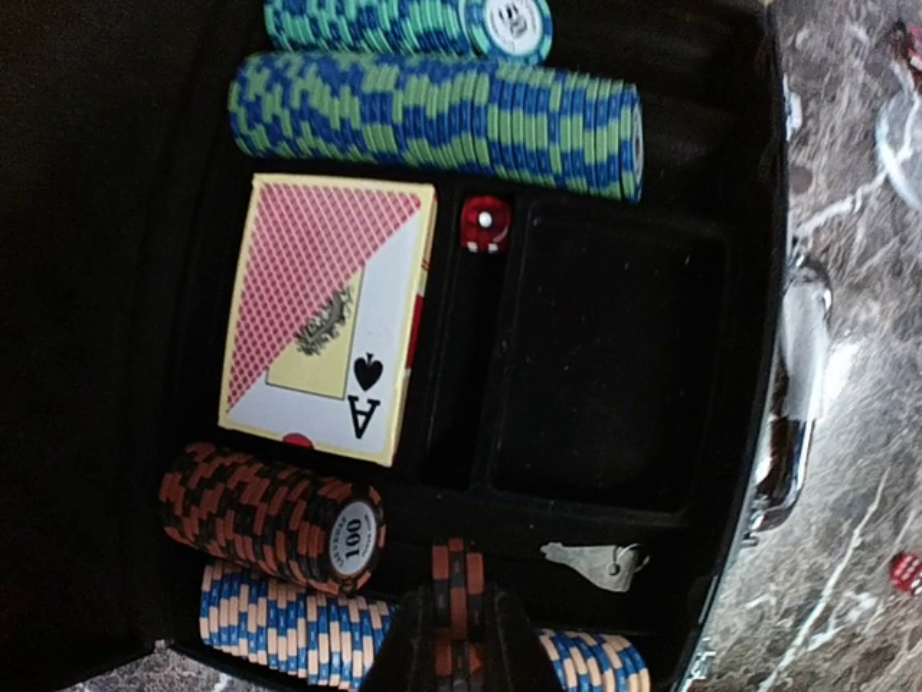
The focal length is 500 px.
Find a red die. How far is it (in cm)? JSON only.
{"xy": [484, 215], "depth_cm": 15.6}
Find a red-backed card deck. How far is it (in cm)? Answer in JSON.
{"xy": [334, 251], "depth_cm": 15.5}
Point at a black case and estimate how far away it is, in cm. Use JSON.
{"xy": [591, 381], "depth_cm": 16.7}
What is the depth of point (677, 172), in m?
0.162
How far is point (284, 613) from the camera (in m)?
0.145
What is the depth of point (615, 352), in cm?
16.6
